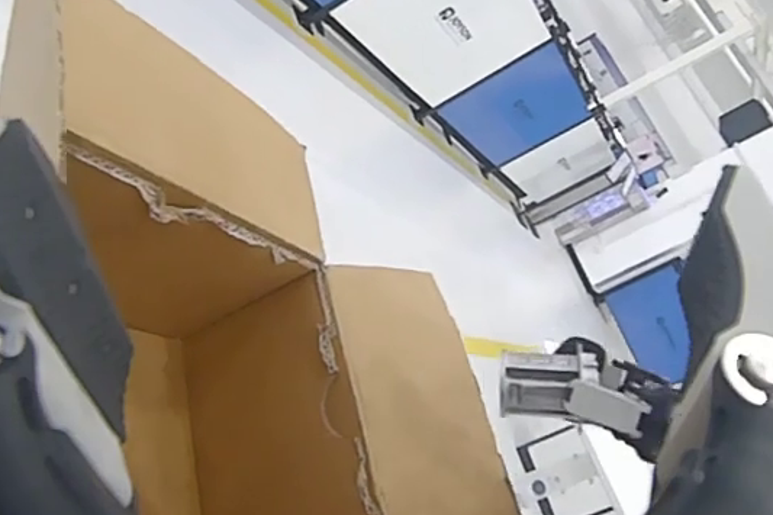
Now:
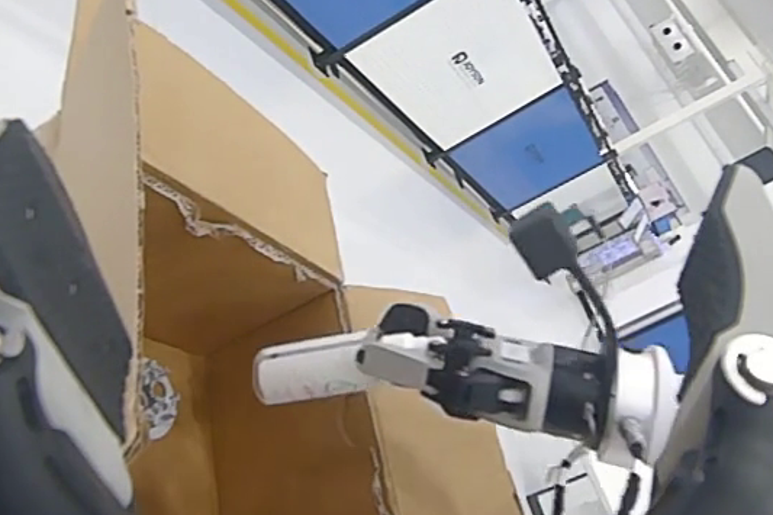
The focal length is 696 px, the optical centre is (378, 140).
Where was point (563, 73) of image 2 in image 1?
[551, 27]
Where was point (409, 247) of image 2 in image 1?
[397, 207]
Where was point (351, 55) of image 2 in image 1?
[336, 12]
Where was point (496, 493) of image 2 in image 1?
[486, 479]
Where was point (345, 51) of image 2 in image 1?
[331, 8]
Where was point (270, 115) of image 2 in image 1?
[254, 76]
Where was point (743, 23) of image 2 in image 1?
out of view
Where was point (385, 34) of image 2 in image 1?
out of view
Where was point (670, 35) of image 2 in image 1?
out of view
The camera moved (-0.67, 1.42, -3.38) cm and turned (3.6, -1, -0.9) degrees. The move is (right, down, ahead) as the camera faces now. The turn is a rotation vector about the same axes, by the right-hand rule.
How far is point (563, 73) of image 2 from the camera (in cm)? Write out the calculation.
Match in image 1: (551, 27)
Lens distortion: small
With the camera's turn undone = (551, 27) rotated by (-3.6, 1, 0.9) degrees = (564, 74)
Shift in x = 564 - 563 = 1 px, too small to triangulate
Depth by eye ~ 410.5 cm
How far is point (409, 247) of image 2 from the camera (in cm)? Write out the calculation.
Match in image 1: (397, 207)
Lens distortion: small
With the camera's turn undone = (397, 207) rotated by (-3.6, 1, 0.9) degrees = (408, 252)
Shift in y = 252 - 247 = 5 px, too small to triangulate
Depth by eye ~ 337.7 cm
